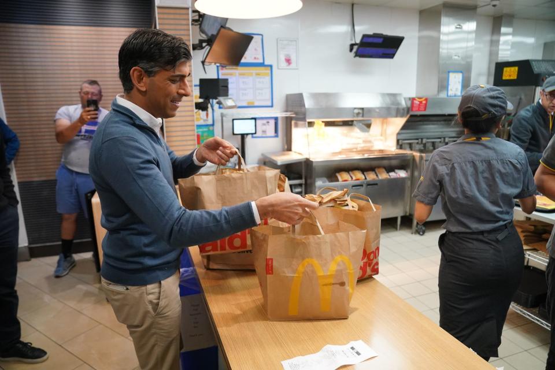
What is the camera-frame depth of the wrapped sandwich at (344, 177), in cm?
447.7
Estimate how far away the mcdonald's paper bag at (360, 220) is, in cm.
143.5
